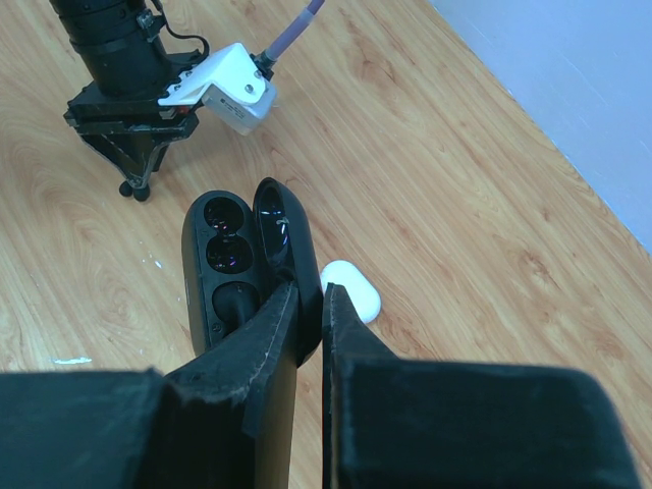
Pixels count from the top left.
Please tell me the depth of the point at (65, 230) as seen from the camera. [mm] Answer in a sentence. Relative to the camera, the point at (65, 230) sits at a depth of 397mm.
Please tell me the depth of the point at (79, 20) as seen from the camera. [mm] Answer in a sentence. Relative to the camera, the point at (79, 20) sits at a depth of 277mm.
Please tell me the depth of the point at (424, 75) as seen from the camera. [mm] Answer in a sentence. Relative to the camera, the point at (424, 75) sits at a depth of 561mm.
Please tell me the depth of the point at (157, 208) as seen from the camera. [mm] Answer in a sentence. Relative to the camera, the point at (157, 208) sits at a depth of 423mm.
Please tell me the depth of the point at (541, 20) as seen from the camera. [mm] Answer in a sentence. Relative to the camera, the point at (541, 20) sits at a depth of 507mm.
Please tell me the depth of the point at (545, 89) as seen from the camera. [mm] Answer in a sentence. Relative to the camera, the point at (545, 89) sits at a depth of 544mm.
